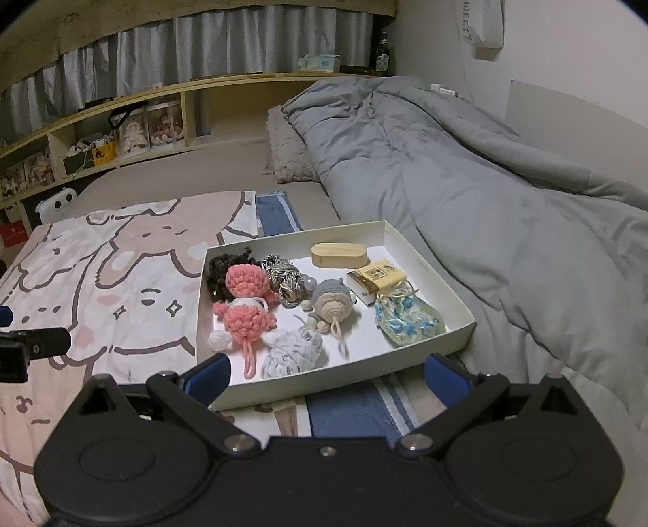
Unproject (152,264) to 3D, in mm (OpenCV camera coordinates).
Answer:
(-334, -31, 494)

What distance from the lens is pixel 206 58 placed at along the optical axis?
1.08 m

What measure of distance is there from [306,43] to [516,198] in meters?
1.36

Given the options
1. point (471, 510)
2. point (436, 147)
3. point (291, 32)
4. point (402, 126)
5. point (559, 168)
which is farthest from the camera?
point (291, 32)

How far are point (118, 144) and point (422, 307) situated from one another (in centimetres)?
143.9

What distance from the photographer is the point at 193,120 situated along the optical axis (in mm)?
1163

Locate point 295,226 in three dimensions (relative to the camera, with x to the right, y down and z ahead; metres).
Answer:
(-0.075, -0.116, 0.625)

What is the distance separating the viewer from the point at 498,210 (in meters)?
0.39

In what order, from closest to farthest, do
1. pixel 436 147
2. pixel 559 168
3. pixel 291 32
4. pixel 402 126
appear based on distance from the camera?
pixel 559 168
pixel 436 147
pixel 402 126
pixel 291 32

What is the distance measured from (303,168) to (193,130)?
73.3 centimetres

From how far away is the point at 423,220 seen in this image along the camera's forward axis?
1.534 ft

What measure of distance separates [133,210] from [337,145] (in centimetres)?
57.3

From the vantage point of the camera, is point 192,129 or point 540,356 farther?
point 192,129

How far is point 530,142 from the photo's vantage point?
0.69 metres

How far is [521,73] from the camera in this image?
0.62 meters

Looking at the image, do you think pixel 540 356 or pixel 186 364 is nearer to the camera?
pixel 540 356

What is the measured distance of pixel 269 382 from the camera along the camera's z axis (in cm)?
27.2

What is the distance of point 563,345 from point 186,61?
1.68 meters

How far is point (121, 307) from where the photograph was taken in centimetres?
40.3

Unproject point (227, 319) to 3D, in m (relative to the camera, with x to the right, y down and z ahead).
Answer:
(-0.123, 0.046, 0.340)

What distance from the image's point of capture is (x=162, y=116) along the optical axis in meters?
1.04

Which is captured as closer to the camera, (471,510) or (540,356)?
(471,510)

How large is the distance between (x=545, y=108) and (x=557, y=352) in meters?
0.77
